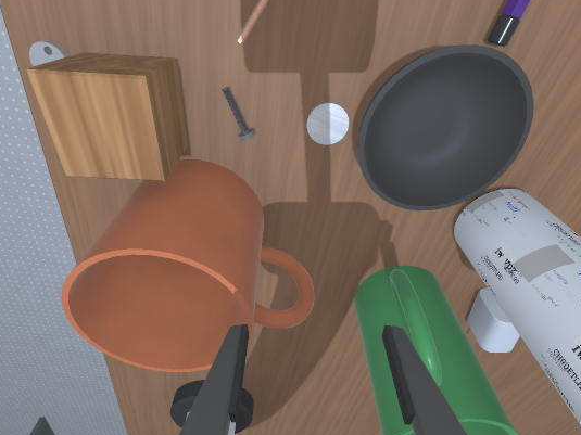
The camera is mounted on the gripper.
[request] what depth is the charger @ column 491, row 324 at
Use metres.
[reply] 0.248 m.
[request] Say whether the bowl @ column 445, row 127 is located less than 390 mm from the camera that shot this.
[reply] Yes.
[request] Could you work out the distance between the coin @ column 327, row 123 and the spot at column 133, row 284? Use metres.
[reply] 0.154 m.
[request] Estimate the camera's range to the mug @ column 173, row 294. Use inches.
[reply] 8.7 in.
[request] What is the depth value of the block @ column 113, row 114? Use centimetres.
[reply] 14.3 cm.
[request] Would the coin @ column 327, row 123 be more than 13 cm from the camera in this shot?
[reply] Yes.
